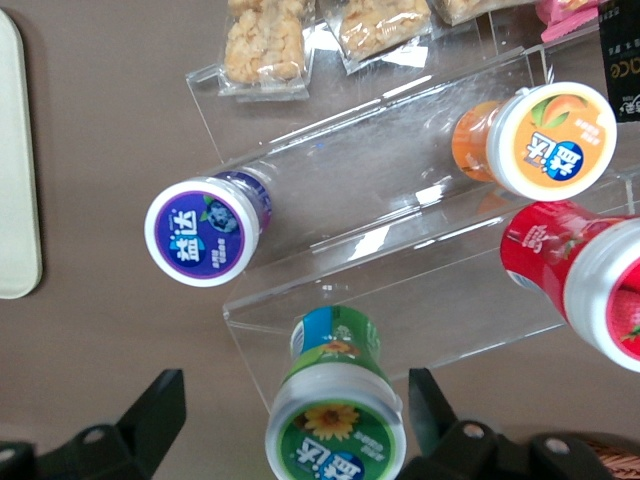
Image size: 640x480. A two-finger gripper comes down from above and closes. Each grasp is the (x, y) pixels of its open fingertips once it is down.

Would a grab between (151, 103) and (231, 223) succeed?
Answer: No

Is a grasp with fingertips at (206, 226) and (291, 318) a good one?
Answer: No

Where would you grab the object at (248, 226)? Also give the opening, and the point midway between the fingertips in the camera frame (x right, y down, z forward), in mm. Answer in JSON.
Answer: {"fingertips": [[179, 165], [253, 280]], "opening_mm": 77, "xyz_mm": [-61, -9, 221]}

